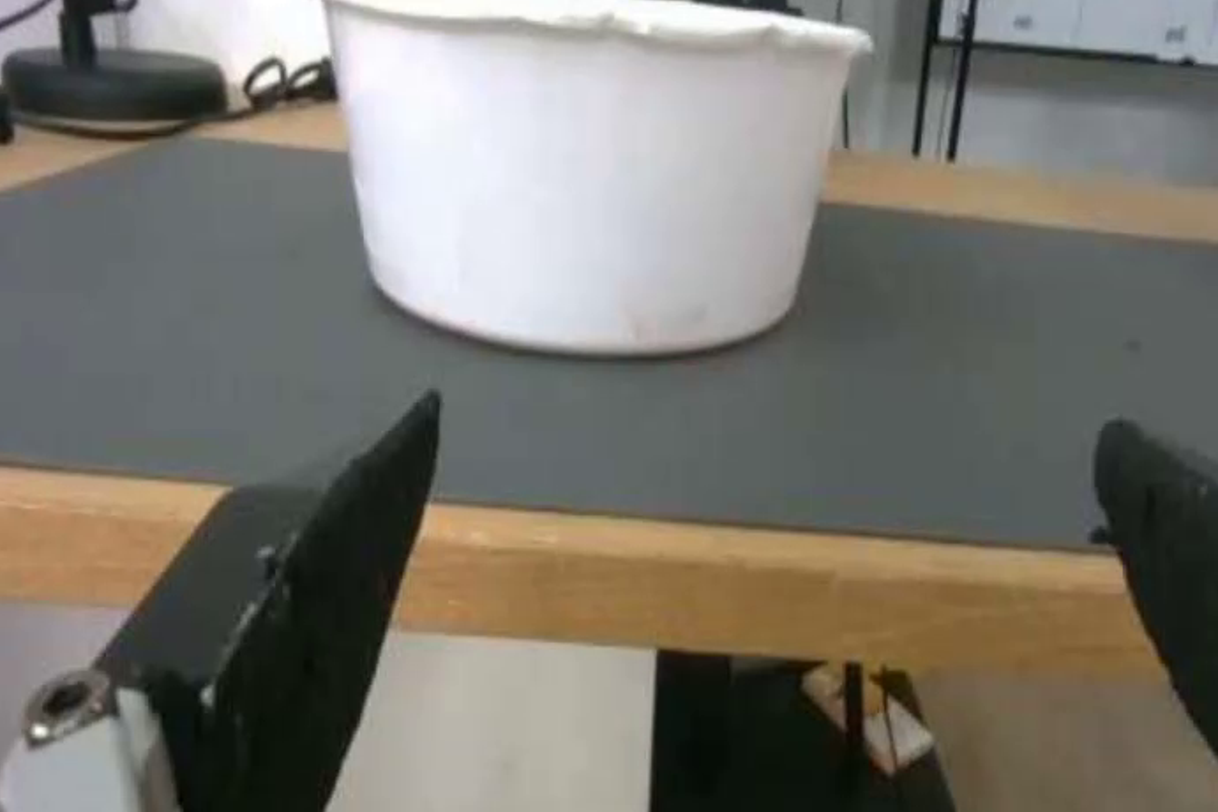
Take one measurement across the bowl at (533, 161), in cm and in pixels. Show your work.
Physical size ≈ 18.8 cm
Opposite edges: (348, 142), (824, 191)
Apparent size = √((824 - 348)² + (191 - 142)²) = 479 px
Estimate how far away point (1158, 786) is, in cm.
141.1
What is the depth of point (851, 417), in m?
0.308
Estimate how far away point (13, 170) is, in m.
0.476
